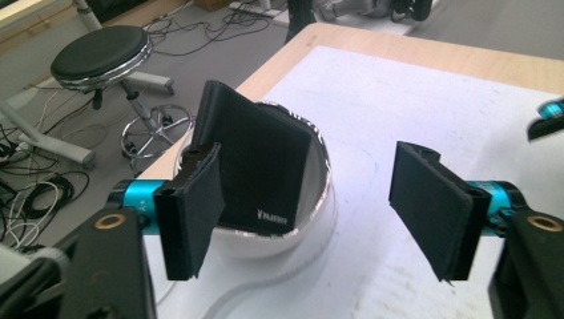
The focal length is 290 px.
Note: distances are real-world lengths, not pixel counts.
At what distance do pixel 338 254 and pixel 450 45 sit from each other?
42.1 centimetres

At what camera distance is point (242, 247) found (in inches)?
8.82

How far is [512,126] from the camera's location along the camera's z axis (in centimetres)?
33.9

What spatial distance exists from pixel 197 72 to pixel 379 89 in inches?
60.94

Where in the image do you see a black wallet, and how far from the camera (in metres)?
(260, 170), 0.230 metres

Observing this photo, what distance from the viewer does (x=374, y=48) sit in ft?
1.658

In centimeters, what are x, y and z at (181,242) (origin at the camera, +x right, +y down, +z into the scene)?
(-2.7, 2.2, 7.7)

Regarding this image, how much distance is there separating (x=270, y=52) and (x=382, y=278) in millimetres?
1724

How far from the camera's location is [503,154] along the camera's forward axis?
0.316 meters

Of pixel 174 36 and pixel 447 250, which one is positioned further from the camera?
pixel 174 36

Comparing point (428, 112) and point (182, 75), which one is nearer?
point (428, 112)

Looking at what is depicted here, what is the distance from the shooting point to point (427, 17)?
5.216 feet

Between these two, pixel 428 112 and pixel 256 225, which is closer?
pixel 256 225

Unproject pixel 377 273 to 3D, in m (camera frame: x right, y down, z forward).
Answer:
(0.084, 0.101, 0.256)

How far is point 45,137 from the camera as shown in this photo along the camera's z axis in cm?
143.5

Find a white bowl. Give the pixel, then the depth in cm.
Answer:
[269,245], 22.2 cm

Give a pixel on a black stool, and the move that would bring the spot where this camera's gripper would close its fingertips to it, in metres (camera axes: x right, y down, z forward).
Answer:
[100,56], offset (-0.584, -0.334, 0.792)

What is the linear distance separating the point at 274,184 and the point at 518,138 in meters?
0.292

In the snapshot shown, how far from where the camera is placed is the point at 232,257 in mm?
270

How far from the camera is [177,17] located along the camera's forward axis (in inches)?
92.22
